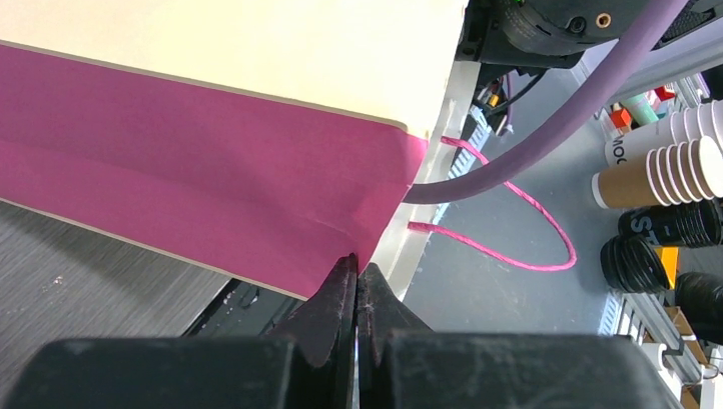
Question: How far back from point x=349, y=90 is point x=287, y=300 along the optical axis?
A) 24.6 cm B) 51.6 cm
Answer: A) 24.6 cm

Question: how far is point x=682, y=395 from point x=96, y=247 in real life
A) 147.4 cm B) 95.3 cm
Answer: B) 95.3 cm

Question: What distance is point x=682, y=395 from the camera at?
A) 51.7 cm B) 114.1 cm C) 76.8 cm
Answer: C) 76.8 cm

